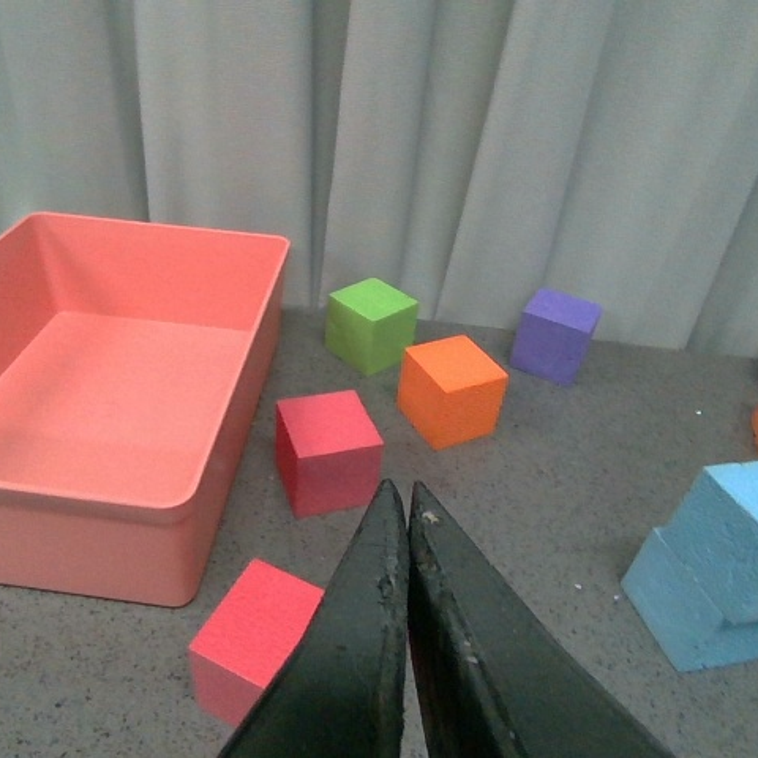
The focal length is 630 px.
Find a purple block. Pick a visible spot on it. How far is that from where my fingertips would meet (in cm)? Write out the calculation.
Where the fingertips would meet: pixel (399, 502), depth ≈ 10.2 cm
Purple block: pixel (559, 322), depth ≈ 56.2 cm
Ahead = object depth - fingertip depth = 56.2 - 10.2 = 46.0 cm
Right of the fingertips ≈ 19.0 cm
Down from the fingertips ≈ -7.7 cm
Total distance = sqrt(ahead^2 + right^2 + down^2) = sqrt(46.0^2 + 19.0^2 + (-7.7)^2) = 50.4 cm
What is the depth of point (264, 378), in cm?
55.4
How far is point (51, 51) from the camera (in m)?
0.549
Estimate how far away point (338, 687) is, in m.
0.060
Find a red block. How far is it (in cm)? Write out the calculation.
Position in the image: (261, 619)
Opposite edges: (200, 704), (291, 577)
Span in pixels = sqrt((291 - 200)^2 + (704 - 577)^2) = 156 px
Real span ≈ 7.8 cm
Distance = focal length * real span / span in pixels = 630 * 7.8 / 156 = 31.5 cm
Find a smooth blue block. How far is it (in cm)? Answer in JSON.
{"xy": [681, 616], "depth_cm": 35.6}
